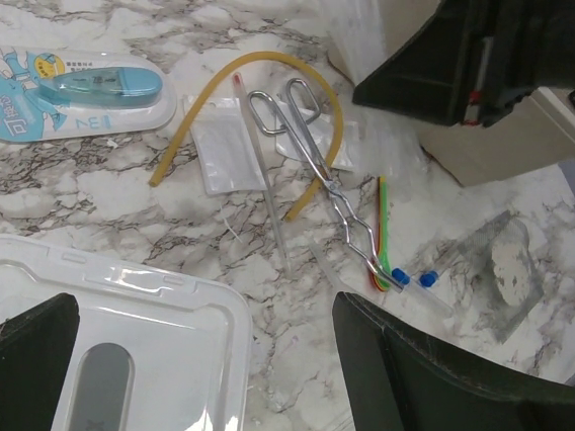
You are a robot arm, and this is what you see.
- lateral correction for the lid at pixel (148,414): Left by 0.047 m
- the lid at pixel (148,414) along-axis offset from the fingertips: 0.023 m
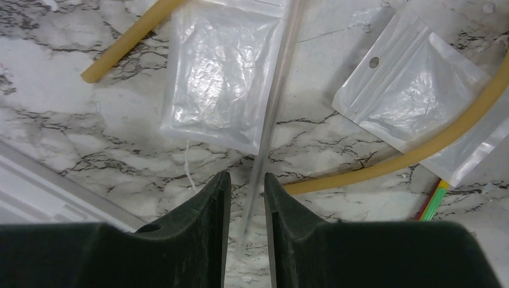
- lateral correction for the amber tubing at pixel (481,105): Right by 0.128 m
- the amber tubing at pixel (481,105) along-axis offset from the fingertips: 0.025 m
